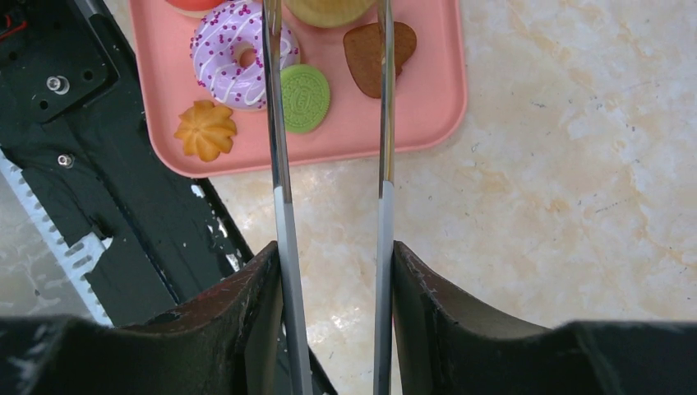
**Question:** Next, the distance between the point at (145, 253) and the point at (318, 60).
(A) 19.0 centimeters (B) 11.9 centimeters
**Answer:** (A)

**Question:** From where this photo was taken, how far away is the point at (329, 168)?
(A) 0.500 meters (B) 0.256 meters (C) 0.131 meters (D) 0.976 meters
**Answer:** (B)

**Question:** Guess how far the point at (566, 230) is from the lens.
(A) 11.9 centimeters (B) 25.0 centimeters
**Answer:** (B)

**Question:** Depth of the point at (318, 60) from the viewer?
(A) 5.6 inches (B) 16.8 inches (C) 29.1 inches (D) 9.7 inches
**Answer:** (D)

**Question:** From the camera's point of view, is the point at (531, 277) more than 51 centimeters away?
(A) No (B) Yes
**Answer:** (A)

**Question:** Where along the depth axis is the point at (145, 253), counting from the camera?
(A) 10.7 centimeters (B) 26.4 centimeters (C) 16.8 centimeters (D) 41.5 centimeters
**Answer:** (B)

